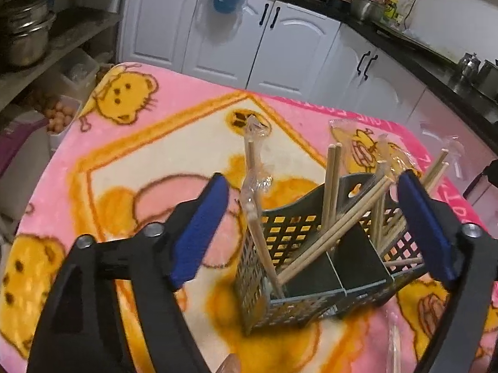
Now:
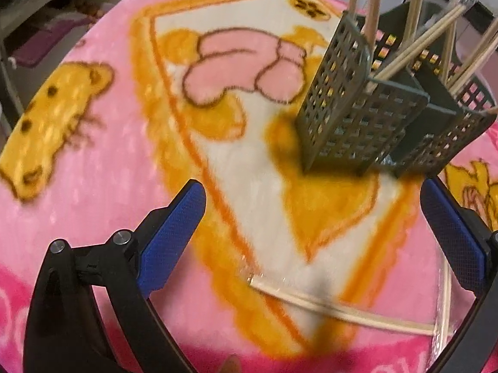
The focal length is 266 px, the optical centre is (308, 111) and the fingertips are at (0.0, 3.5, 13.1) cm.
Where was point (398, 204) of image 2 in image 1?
[341, 344]
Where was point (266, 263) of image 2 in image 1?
out of view
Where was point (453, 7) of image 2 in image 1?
[379, 180]
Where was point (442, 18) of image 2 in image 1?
[366, 195]
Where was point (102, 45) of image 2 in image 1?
[48, 214]
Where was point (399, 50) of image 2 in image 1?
[317, 235]
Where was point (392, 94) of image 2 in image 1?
[302, 302]
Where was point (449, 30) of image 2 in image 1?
[377, 203]
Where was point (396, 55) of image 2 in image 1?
[314, 241]
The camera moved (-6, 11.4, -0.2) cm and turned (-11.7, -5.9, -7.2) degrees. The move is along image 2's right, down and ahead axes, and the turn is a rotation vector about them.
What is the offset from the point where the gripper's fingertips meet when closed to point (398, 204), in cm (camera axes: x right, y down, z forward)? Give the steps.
In image 1: (341, 344)
Lens distortion: too large to triangulate
Estimated depth ~ 24.5 cm
Right of the camera ~ 9.0 cm
Down from the camera ~ 9.4 cm
From the fingertips = (right, down, depth) - fingertips = (9.0, 9.4, 24.5) - (0.0, 3.5, 13.1) = (9.0, 5.9, 11.4) cm
If I closed now, would that point be between the fingertips? no
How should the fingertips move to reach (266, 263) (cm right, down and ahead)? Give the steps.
In image 1: out of view, so can't triangulate
Estimated depth ~ 16.0 cm
Right of the camera ~ -2.9 cm
Down from the camera ~ 10.4 cm
From the fingertips = (right, down, depth) - fingertips = (-2.9, 10.4, 16.0) - (0.0, 3.5, 13.1) = (-2.9, 6.9, 2.9) cm
If I closed now, would that point be between the fingertips? no
